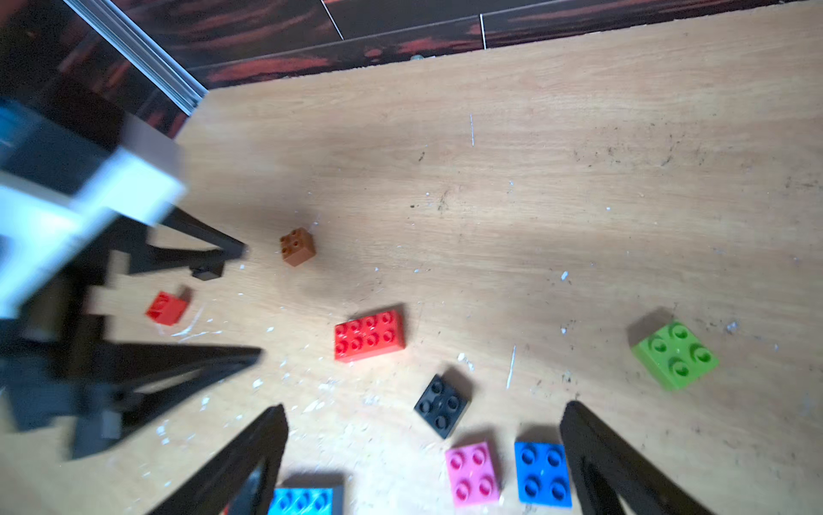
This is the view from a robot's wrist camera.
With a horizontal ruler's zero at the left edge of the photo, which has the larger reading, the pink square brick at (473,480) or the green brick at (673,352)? the green brick
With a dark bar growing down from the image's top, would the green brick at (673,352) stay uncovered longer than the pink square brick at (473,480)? no
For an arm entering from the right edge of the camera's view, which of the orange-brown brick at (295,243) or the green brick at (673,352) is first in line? the green brick
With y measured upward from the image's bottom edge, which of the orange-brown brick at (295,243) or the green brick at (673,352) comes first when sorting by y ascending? the green brick
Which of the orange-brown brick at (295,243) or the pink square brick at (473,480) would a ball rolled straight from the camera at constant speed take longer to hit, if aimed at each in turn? the orange-brown brick
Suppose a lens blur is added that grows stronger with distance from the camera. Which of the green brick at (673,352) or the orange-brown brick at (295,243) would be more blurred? the orange-brown brick
